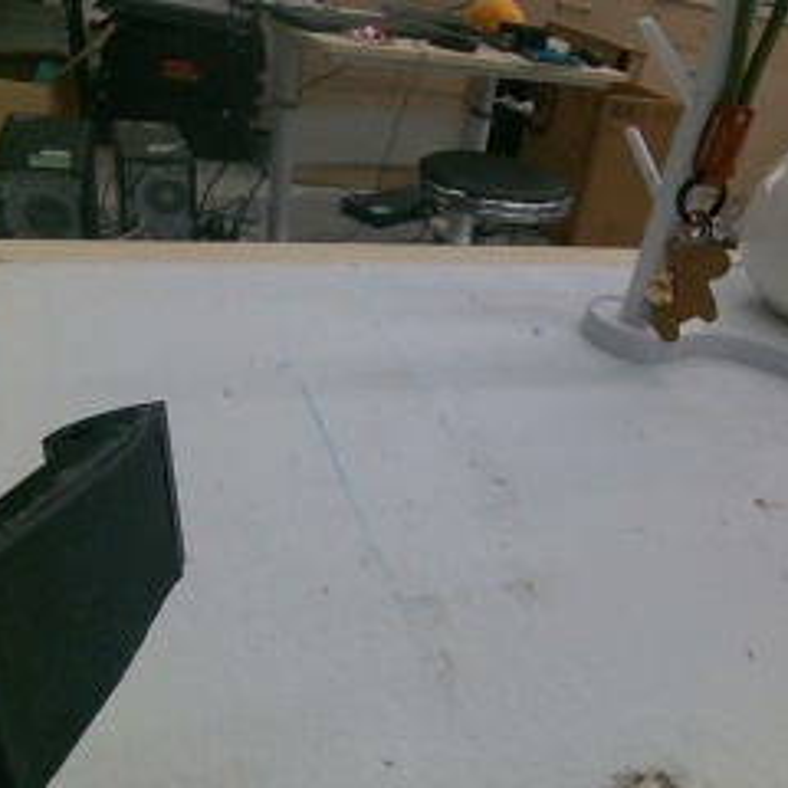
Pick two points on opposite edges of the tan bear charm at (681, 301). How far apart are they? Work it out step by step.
Physical size ≈ 5.7 cm
Endpoints: (672, 338), (698, 243)
Size in pixels = √((698 − 672)² + (338 − 243)²) = 98 px
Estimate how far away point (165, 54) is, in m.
2.328
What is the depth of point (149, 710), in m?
0.185
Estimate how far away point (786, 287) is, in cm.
43.4
